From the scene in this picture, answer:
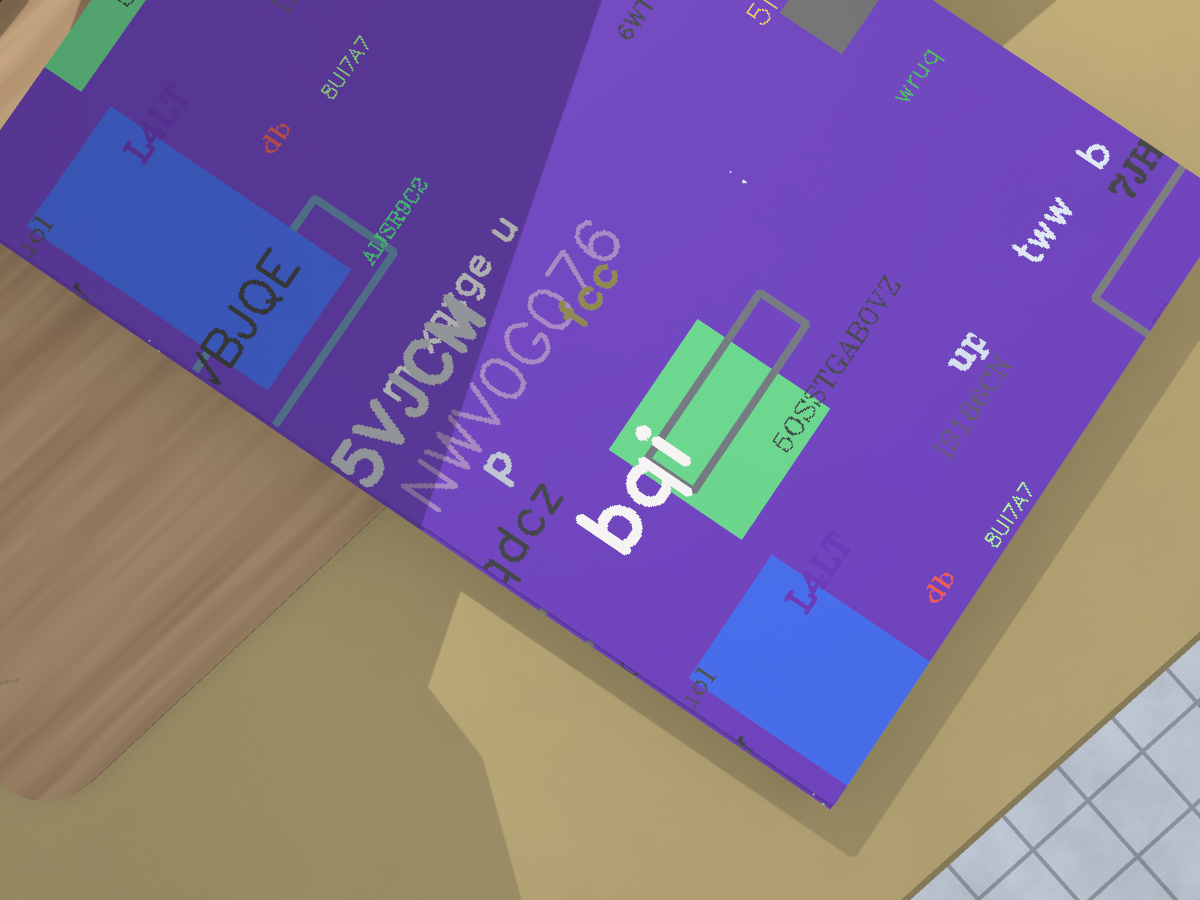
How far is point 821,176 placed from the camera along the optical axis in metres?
0.33

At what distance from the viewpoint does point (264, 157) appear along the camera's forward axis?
0.33 meters

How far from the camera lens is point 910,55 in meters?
0.33

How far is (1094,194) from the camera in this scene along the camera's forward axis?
33.2 cm

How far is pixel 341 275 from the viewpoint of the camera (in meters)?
0.33

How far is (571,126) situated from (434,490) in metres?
0.08

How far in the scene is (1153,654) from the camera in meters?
0.35

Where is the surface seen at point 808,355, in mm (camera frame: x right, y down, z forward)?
(45, -20, 331)

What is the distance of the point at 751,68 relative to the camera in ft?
1.09

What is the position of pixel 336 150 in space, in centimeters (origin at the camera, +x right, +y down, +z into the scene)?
(-5.7, -6.4, 33.3)

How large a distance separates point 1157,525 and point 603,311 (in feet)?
0.44

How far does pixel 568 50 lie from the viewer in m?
0.33

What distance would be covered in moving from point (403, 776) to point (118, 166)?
0.483ft

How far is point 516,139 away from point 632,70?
0.03m

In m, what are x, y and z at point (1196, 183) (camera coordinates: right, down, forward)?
(0.128, -0.057, 0.332)

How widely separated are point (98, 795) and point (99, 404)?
8.7 cm

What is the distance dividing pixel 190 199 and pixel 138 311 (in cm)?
2.6

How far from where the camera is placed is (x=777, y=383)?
33.0 centimetres
